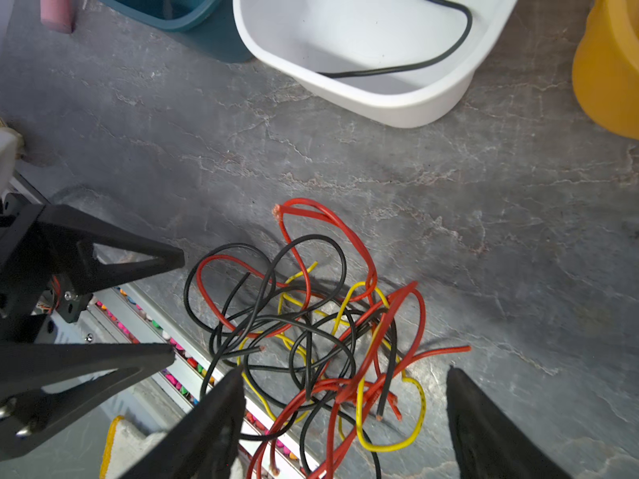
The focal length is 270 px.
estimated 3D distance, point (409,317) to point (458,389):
119mm
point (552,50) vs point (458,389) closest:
point (458,389)
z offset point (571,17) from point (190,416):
72mm
